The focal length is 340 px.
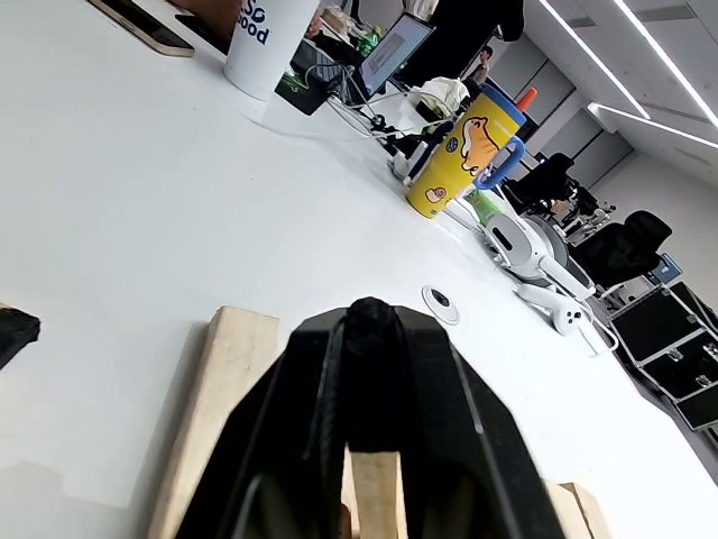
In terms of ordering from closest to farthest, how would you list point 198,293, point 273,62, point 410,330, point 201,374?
point 410,330, point 201,374, point 198,293, point 273,62

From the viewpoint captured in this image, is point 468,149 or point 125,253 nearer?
point 125,253

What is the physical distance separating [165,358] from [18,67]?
0.869 feet

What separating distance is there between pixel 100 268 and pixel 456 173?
1.703 ft

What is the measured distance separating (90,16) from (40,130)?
26.1 cm

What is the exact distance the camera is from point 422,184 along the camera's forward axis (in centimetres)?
59.8

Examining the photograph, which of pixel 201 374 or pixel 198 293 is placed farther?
pixel 198 293

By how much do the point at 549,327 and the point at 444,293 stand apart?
0.975 ft

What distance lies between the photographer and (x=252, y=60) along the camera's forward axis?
46.1 centimetres

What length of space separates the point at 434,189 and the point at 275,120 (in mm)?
276

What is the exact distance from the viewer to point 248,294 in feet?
0.76

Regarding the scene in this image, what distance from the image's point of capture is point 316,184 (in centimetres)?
42.2

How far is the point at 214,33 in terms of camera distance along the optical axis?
56.1cm

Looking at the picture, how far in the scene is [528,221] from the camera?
0.70 metres

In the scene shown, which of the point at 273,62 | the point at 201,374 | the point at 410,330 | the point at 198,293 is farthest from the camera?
the point at 273,62

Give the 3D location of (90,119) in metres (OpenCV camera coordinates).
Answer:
(-0.207, -0.131, 0.254)

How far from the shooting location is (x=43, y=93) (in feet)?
0.79

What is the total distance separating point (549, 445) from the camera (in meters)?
0.34

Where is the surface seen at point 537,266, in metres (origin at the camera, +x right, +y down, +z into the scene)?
(0.330, -0.052, 0.655)

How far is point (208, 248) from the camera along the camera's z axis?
237 millimetres

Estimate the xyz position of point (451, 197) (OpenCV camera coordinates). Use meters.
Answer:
(0.151, -0.170, 0.599)

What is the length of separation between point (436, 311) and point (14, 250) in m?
0.33
